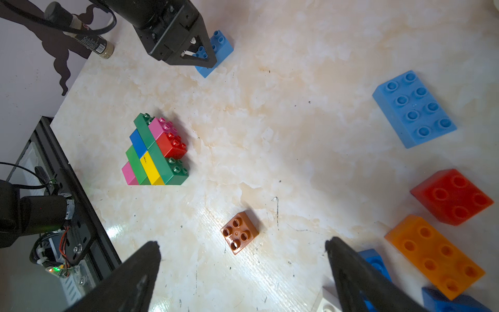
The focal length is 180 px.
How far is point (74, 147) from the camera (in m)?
0.407
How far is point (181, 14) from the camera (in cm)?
17.8
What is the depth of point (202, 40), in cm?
22.2
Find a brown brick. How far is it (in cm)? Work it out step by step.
Position in the image: (240, 232)
Edge pixels: (229, 221), (248, 243)
Apparent size = sqrt((248 - 229)^2 + (243 - 221)^2) = 29 px
Real size: about 3.2 cm
Depth = focal length * real size / apparent size = 180 * 3.2 / 29 = 19.9 cm
